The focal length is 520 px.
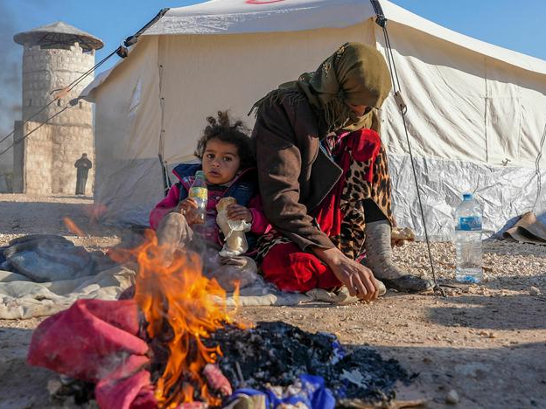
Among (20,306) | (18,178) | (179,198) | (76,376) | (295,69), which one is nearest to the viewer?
(76,376)

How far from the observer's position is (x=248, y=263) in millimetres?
2599

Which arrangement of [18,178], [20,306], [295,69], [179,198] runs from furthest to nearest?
[18,178]
[295,69]
[179,198]
[20,306]

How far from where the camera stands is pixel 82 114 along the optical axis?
65.8 feet

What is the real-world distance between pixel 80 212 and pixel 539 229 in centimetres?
678

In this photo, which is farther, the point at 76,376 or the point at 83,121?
the point at 83,121

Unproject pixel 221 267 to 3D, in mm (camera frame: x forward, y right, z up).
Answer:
(2541, -248, -307)

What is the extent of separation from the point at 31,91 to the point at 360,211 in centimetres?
2087

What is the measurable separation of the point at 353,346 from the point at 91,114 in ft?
68.1

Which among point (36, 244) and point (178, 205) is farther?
point (36, 244)

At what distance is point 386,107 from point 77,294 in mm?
3944

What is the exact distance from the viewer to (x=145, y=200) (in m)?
6.63

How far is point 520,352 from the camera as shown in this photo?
1.82 metres

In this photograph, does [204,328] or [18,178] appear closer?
[204,328]

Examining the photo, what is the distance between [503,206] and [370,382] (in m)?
5.89

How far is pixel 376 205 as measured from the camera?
9.18ft

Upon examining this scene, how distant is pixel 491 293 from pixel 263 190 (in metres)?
1.46

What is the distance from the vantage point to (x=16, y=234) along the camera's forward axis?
5.44 meters

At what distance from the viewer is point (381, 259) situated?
281 centimetres

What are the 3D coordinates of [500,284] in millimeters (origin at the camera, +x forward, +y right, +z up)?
(3322, 1433, -505)

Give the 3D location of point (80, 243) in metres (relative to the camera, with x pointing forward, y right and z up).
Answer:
(4.94, -1.82, -0.37)

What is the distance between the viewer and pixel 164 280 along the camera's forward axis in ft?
4.73

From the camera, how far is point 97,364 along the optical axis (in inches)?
50.1
